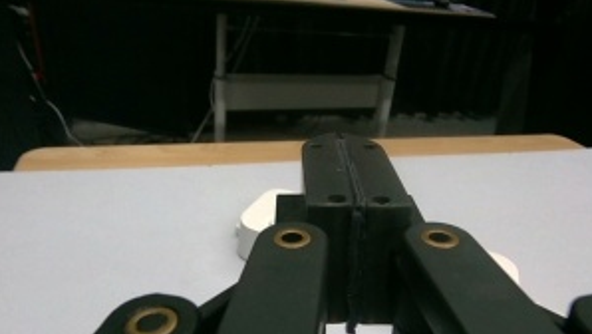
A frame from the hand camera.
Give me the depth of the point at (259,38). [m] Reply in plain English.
The point at (259,38) is at a depth of 2.13 m.
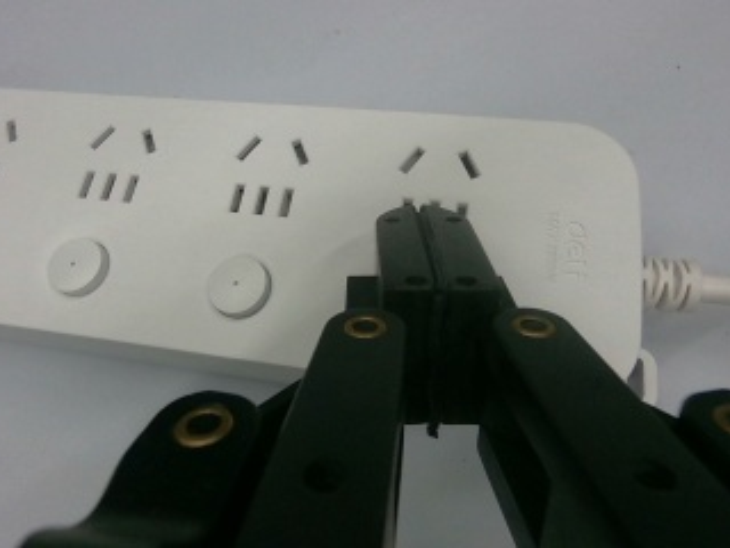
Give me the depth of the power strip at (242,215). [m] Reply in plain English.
The power strip at (242,215) is at a depth of 0.13 m.
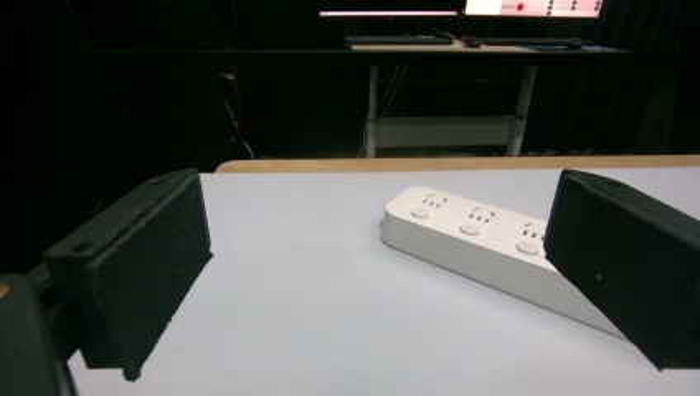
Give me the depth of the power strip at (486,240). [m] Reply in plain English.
The power strip at (486,240) is at a depth of 0.27 m.
